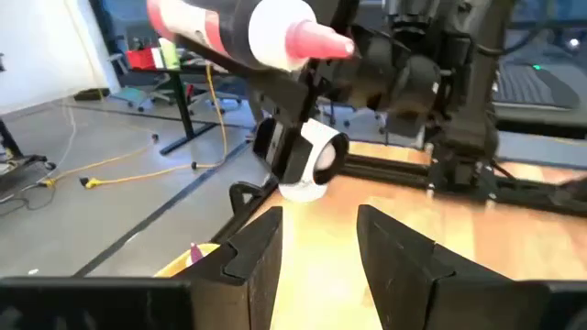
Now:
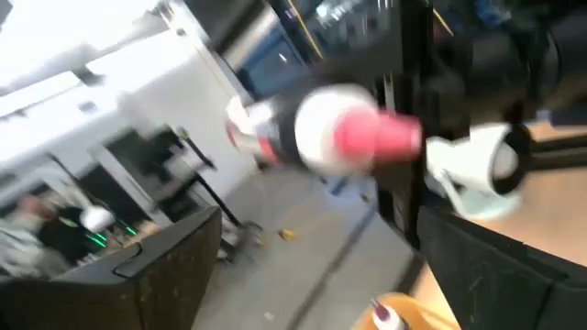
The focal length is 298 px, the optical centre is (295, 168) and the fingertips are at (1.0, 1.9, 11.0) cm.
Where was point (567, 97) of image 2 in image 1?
[398, 109]
